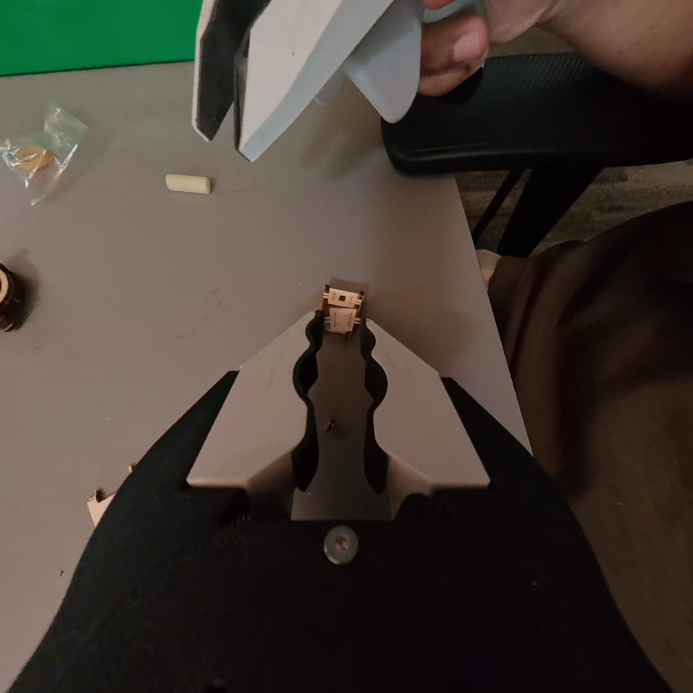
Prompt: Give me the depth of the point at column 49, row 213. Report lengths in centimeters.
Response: 18.6 centimeters

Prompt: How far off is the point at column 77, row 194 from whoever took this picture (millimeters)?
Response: 191 millimeters

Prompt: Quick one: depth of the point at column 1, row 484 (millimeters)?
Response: 140 millimeters

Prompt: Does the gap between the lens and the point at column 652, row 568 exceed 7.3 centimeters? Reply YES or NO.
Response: YES

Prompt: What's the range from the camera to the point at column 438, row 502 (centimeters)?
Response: 6.3 centimeters

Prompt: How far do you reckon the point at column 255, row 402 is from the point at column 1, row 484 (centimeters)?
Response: 15.8 centimeters

